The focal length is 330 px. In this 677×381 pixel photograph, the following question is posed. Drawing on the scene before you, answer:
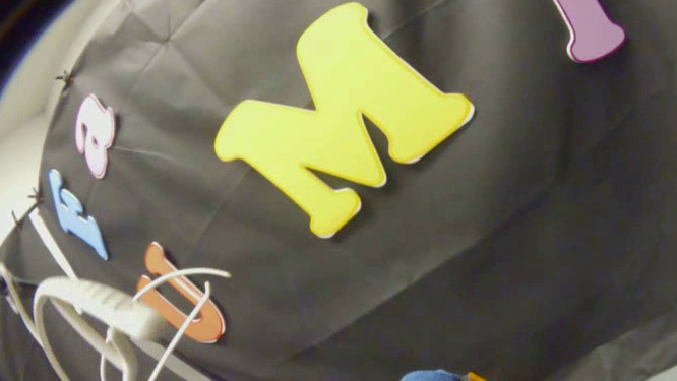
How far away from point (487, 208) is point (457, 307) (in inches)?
9.80

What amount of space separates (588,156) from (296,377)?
0.893m

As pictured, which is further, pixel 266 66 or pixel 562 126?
pixel 266 66

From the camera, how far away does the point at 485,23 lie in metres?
0.383

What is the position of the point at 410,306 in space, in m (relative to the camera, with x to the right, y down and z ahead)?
(0.134, 0.257, 0.588)

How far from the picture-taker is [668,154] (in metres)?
0.363

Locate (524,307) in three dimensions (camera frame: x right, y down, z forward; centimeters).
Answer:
(37.6, 27.2, 55.0)

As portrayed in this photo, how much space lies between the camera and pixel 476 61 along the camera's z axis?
408mm

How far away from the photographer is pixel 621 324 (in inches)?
20.62

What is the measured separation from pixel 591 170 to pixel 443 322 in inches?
17.81

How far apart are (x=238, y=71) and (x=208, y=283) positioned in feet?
1.595

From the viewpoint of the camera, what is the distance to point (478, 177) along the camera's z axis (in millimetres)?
467

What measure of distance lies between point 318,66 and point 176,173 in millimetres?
352

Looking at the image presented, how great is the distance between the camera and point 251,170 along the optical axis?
1.808 feet

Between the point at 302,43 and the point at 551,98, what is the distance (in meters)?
0.387

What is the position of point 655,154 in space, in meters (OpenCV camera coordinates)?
(0.539, -0.112, 0.374)

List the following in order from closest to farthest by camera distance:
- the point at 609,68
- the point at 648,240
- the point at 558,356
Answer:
1. the point at 609,68
2. the point at 648,240
3. the point at 558,356

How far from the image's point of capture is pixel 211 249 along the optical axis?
63.2cm

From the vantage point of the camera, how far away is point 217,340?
739 millimetres

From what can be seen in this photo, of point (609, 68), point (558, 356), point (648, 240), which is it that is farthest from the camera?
point (558, 356)

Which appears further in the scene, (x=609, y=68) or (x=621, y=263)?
(x=621, y=263)

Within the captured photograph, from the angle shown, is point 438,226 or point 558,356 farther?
point 558,356

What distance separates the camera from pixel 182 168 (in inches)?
23.10
